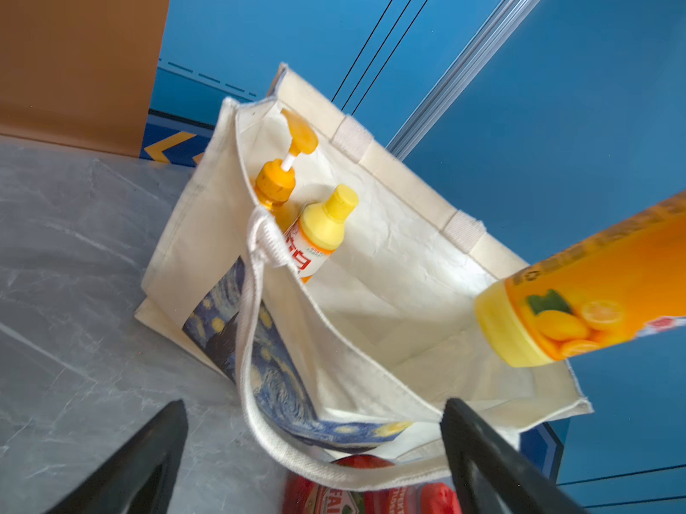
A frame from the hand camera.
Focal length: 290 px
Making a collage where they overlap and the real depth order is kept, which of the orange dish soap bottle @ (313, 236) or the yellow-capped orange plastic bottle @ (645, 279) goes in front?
the yellow-capped orange plastic bottle

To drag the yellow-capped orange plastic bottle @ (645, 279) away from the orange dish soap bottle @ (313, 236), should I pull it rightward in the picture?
yes

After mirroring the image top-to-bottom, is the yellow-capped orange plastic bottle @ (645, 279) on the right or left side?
right

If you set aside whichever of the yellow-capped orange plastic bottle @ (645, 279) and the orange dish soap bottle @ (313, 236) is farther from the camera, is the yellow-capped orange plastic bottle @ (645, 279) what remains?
yes

